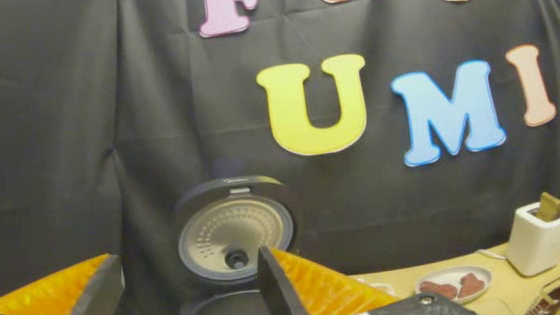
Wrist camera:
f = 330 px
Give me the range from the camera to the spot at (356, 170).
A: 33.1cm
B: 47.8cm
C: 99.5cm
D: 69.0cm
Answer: C
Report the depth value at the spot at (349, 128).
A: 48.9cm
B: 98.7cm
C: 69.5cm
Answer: B
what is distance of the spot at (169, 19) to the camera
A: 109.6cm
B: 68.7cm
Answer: A
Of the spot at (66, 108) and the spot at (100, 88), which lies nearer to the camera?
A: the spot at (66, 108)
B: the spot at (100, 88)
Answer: A
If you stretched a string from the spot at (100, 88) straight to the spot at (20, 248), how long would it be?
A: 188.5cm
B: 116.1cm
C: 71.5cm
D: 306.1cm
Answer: C
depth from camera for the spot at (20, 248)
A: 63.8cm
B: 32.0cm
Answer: A
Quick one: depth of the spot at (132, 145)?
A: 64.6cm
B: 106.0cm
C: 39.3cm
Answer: B
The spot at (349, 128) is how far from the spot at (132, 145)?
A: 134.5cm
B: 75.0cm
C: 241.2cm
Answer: B
